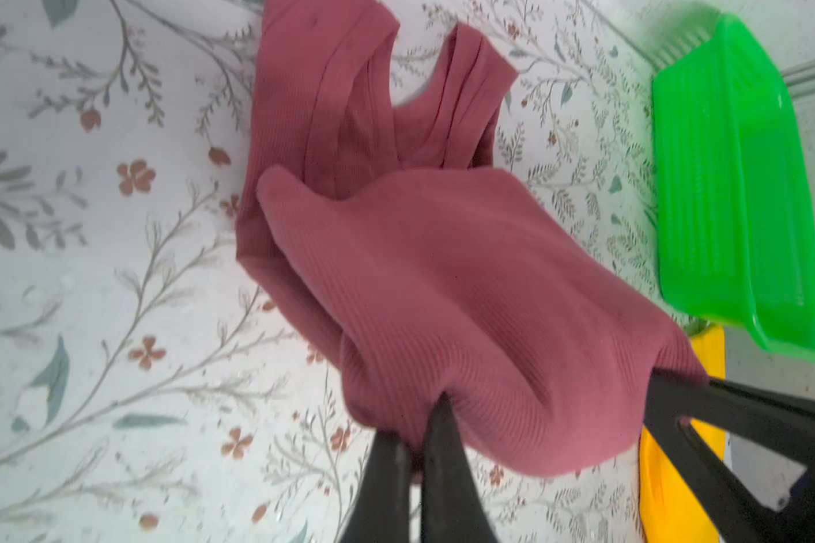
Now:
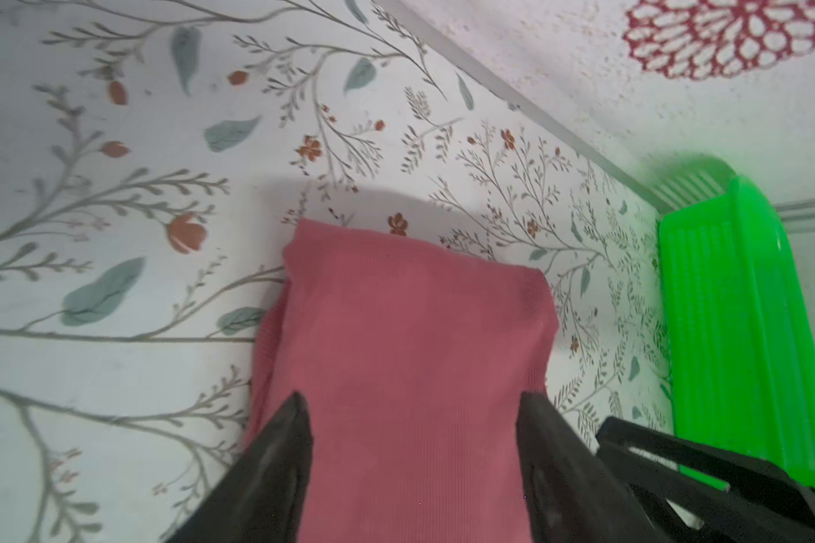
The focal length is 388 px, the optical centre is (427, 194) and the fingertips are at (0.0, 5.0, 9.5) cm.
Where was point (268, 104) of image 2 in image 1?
out of view
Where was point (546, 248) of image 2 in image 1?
[526, 52]
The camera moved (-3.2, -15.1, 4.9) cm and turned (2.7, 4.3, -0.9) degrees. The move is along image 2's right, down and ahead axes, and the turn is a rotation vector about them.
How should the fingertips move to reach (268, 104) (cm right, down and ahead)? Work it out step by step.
In image 1: out of view, so can't triangulate
Estimated depth ≈ 19.9 cm
Right of the camera ≈ -8.1 cm
Down from the camera ≈ -4.3 cm
From the fingertips = (right, down, depth) - fingertips = (-8.1, -4.3, 19.9) - (0.0, 5.0, 9.5) = (-8.1, -9.3, 10.4) cm
Between the fingers? no
